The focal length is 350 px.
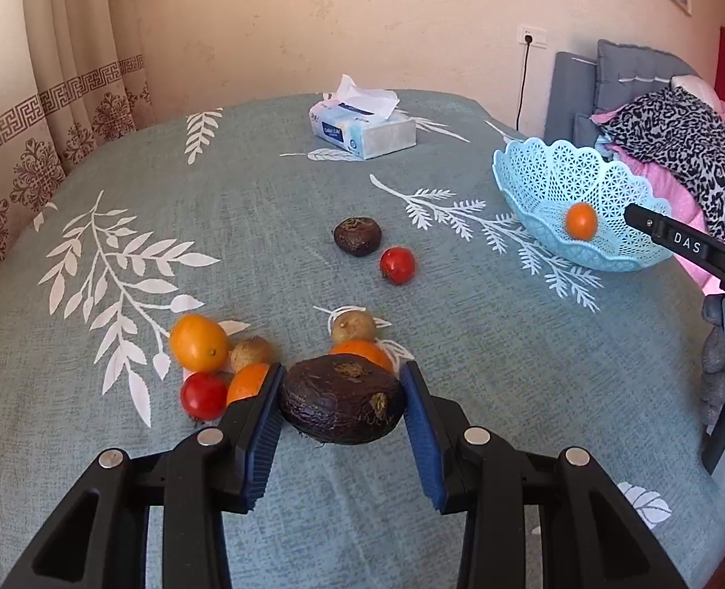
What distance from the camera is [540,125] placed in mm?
1396

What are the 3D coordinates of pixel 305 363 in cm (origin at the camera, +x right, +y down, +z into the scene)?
(-1.9, 2.3, 11.1)

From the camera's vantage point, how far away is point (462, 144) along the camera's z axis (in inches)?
18.12

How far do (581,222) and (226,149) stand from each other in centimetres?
45.3

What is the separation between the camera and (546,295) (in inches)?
10.19

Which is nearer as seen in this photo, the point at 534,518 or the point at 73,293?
the point at 534,518

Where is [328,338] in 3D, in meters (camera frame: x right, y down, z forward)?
(-0.023, 0.029, 0.229)

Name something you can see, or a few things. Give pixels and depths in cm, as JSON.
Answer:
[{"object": "basket", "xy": [542, 176], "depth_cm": 35.5}, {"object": "dark brown wrinkled fruit", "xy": [340, 397], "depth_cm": 9.9}, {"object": "red tomato", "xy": [396, 264], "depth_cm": 25.5}, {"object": "tissue box", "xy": [363, 129], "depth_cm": 37.7}]

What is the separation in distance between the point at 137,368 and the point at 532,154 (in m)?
0.448

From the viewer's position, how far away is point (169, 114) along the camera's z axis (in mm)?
947

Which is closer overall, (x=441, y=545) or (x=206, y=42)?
(x=441, y=545)

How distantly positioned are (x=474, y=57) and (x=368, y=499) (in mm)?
1496

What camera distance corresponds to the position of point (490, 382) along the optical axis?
0.676ft

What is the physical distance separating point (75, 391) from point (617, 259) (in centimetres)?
41.5

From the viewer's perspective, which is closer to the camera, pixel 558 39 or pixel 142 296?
pixel 142 296

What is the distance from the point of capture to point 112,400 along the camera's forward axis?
0.597 ft

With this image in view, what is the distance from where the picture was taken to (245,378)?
0.169m

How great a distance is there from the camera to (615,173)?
32.0 cm
